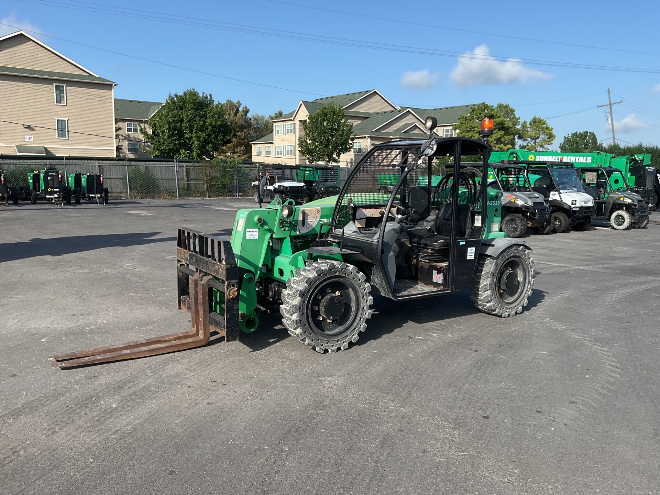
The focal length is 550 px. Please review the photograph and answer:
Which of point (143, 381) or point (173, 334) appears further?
point (173, 334)

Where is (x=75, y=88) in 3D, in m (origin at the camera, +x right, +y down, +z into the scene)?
(-18.98, -11.86, 40.78)

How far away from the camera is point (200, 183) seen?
35594mm

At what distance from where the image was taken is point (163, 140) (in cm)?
4825

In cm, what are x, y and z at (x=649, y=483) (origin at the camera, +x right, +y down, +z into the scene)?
(203, 150, 348)

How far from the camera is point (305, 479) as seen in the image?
11.4ft

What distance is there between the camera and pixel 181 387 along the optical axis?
4.80 m

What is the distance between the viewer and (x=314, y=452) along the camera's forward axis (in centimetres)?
379

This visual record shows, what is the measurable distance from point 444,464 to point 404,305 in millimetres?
4108

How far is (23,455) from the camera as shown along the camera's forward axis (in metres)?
3.67

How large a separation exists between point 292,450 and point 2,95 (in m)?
42.7

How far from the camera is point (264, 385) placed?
4.88 m

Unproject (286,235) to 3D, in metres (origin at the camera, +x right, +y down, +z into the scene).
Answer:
(-0.49, -0.13, 6.15)

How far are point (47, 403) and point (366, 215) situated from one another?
13.0 feet

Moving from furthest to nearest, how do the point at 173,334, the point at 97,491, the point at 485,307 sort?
the point at 485,307 → the point at 173,334 → the point at 97,491

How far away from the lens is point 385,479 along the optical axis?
348 cm

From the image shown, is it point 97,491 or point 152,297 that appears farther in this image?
point 152,297

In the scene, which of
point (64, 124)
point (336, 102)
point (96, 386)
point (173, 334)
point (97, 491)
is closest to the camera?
point (97, 491)

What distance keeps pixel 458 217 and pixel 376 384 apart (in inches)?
97.8

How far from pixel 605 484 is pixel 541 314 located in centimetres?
423

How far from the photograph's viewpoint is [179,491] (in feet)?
10.9

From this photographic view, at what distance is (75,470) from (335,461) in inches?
66.2

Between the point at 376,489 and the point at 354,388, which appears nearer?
the point at 376,489
